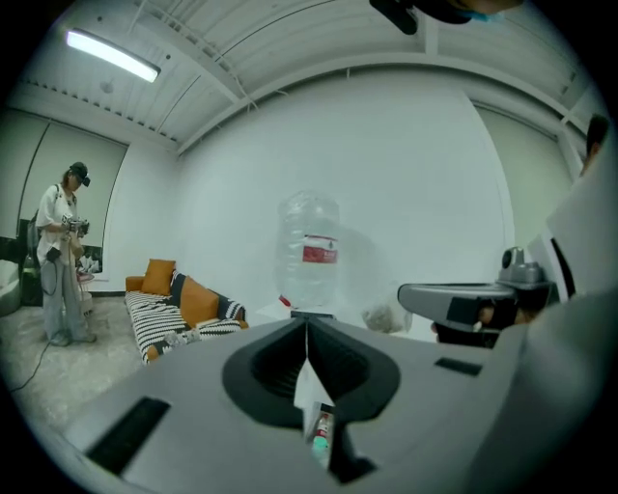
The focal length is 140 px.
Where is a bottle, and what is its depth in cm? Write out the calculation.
Position in the image: (305, 271)
Edge pixels: (304, 307), (310, 191)
Size in the image = sqrt((310 - 304)^2 + (307 - 191)^2) = 116 px
Actual size: about 45.0 cm
Depth = focal length * actual size / size in the image = 140 * 45.0 / 116 = 54.3 cm
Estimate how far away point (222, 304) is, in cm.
102.1
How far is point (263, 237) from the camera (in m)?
0.99
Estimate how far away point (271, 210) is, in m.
0.99
